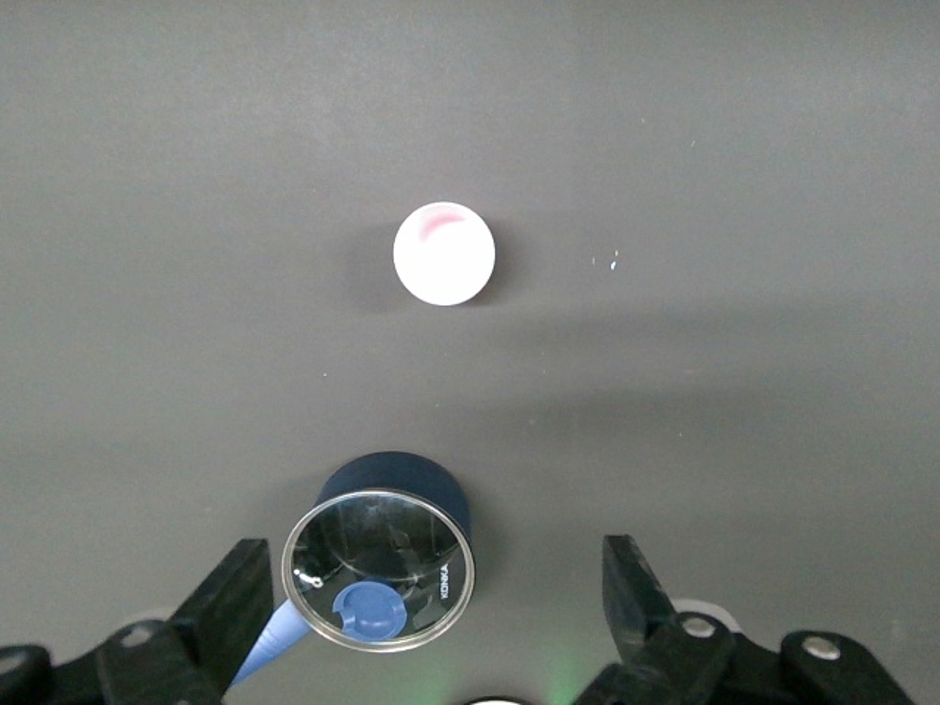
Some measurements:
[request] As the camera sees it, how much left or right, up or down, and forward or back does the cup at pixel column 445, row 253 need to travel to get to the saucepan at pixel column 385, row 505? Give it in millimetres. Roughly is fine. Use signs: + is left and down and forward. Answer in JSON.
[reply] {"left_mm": 57, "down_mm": 217, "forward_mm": 59}
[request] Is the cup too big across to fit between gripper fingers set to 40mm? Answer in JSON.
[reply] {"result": true}
